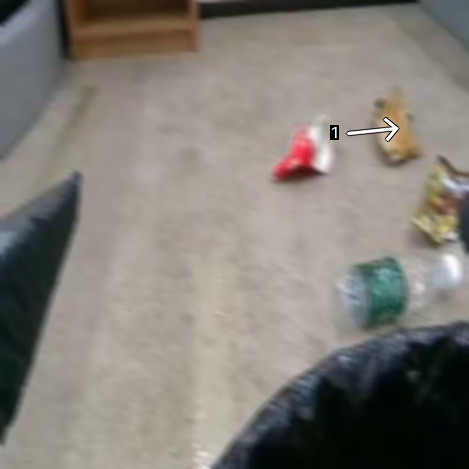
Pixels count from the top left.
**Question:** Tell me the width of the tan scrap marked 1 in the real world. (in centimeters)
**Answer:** about 7.7 cm

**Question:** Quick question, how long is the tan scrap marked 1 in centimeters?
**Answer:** about 14.5 cm

